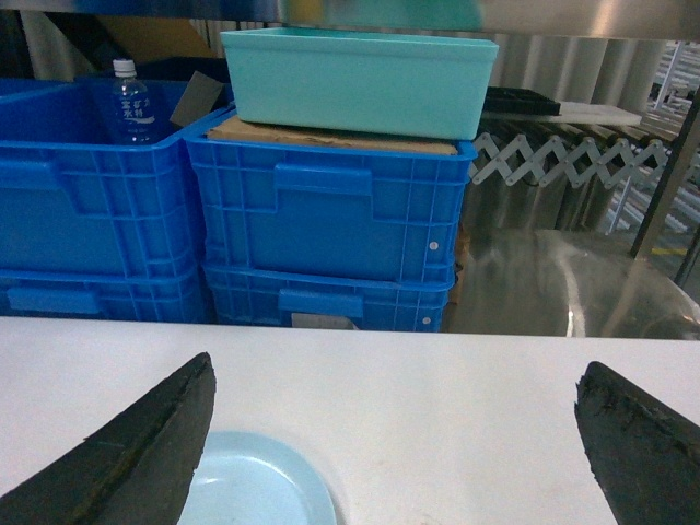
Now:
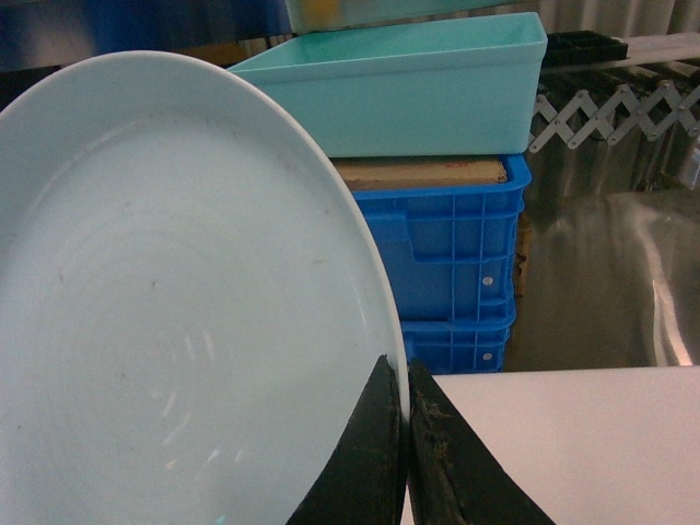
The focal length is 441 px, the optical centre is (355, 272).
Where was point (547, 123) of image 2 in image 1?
[490, 159]
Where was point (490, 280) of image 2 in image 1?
[436, 245]
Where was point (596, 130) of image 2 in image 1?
[530, 172]
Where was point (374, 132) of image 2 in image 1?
[348, 107]
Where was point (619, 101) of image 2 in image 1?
[551, 149]
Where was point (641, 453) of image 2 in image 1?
[550, 395]
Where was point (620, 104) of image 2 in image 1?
[551, 152]
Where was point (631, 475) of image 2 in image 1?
[541, 410]
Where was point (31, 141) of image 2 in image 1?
out of view
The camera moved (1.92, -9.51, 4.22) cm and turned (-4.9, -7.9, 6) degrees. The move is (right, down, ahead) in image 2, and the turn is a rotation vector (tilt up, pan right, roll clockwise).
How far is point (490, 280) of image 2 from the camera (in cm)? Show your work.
Match in image 1: (436, 245)
Lens distortion: small
Corrected for the turn = (436, 245) rotated by (4.9, 7.9, -6) degrees = (496, 193)
Shift in y = 193 − 280 = -87 px
Pixels from centre = 193 − 272 = -79 px
Depth = (focal length × move down − pixels from centre × move ahead) / shift = (441 × (-9.51) − (-79) × 4.22) / (-87) = (-4193.91 − (-333.38)) / (-87) = -3860.53 / (-87) = 44.4 cm
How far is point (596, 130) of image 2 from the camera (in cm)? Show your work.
Match in image 1: (530, 172)
Lens distortion: small
Corrected for the turn = (530, 172) rotated by (4.9, 7.9, -6) degrees = (596, 100)
Shift in y = 100 − 130 = -30 px
Pixels from centre = 100 − 272 = -172 px
Depth = (focal length × move down − pixels from centre × move ahead) / shift = (441 × (-9.51) − (-172) × 4.22) / (-30) = (-4193.91 − (-725.84)) / (-30) = -3468.07 / (-30) = 115.6 cm
